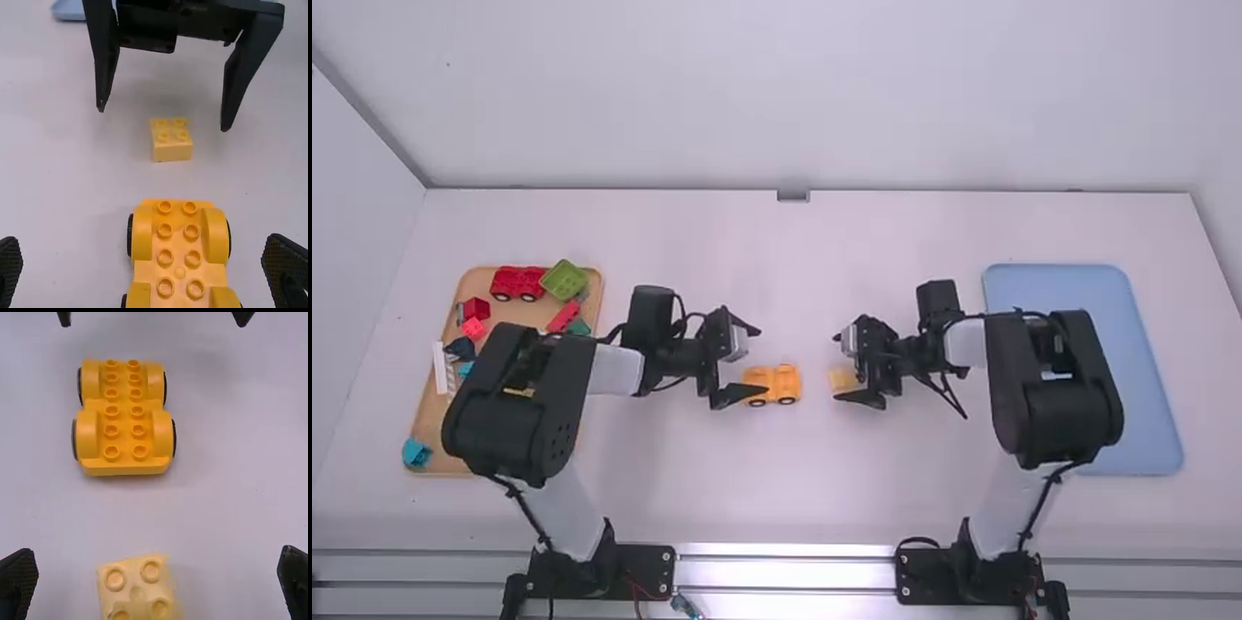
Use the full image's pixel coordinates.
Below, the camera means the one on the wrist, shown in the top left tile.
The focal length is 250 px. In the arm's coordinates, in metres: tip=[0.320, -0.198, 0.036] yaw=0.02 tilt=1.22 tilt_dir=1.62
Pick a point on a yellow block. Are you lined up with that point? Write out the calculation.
Yellow block: at (172, 140)
Going straight down, the gripper lands at: (149, 288)
Offset right in the picture ~ 0.021 m
Offset up in the picture ~ 0.113 m
Picture right, in the arm's axes = (cos(yaw), sin(yaw)) = (cos(0.02), sin(0.02)) = (1.000, 0.020)
Picture up, in the arm's axes = (-sin(yaw), cos(yaw)) = (-0.020, 1.000)
Move = offset right * picture right + offset up * picture up = 0.021 * (1.000, 0.020) + 0.113 * (-0.020, 1.000) = (0.019, 0.113) m
New position = tip + move = (0.320, -0.198) + (0.019, 0.113) = (0.339, -0.085) m
Length of the move = sqrt(0.019**2 + 0.113**2) = 0.115 m
Lined up (within 0.02 m)? 0.115 >= 0.02, so no
